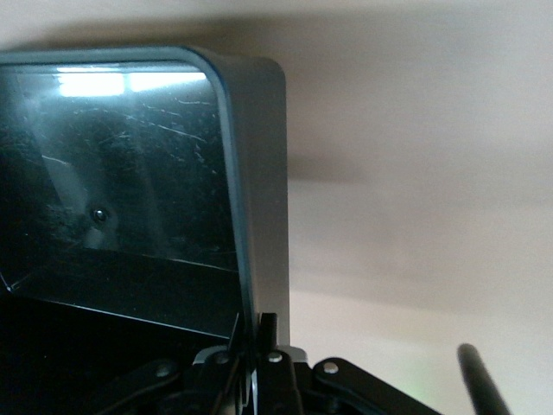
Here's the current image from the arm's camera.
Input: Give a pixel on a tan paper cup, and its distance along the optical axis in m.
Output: I can't spot any tan paper cup.
